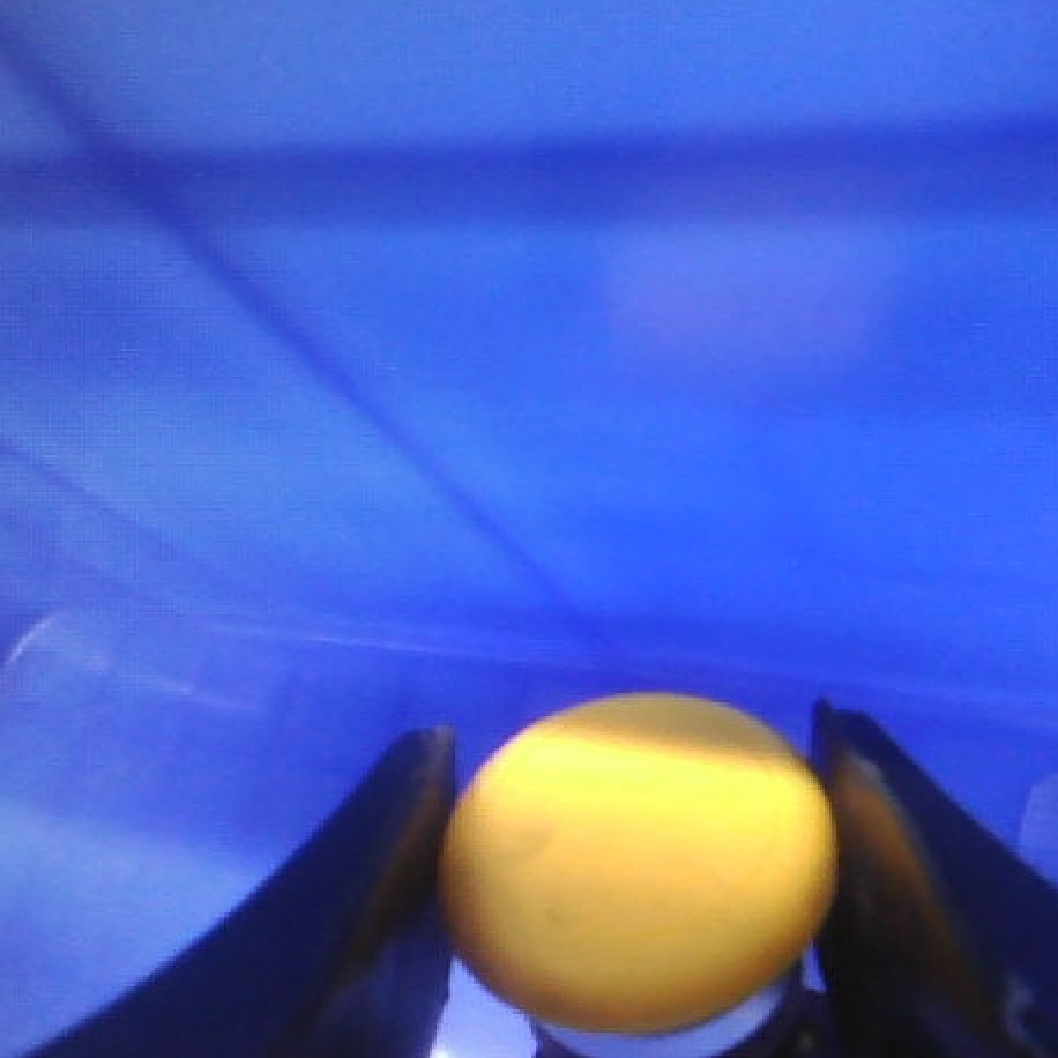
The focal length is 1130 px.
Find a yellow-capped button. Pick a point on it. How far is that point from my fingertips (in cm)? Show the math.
Where the fingertips would meet: at (634, 807), depth ≈ 11.7 cm
Yellow-capped button: at (636, 865), depth ≈ 9.5 cm
Ahead = object depth - fingertip depth = 9.5 - 11.7 = -2.2 cm
Right of the fingertips ≈ 0.0 cm
Down from the fingertips ≈ -0.1 cm
Straight-line distance = sqrt(ahead^2 + right^2 + down^2) = sqrt((-2.2)^2 + 0.0^2 + (-0.1)^2) = 2.2 cm
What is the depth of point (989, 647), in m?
0.128
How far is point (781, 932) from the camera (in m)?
0.093
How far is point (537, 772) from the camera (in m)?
0.103
